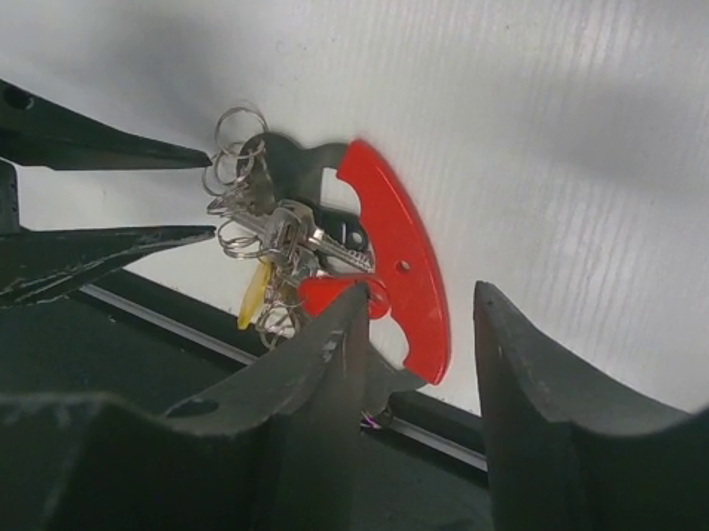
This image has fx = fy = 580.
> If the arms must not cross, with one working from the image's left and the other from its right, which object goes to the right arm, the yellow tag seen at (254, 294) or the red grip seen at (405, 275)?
the red grip
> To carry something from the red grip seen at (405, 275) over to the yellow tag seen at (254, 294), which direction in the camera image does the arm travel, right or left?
left
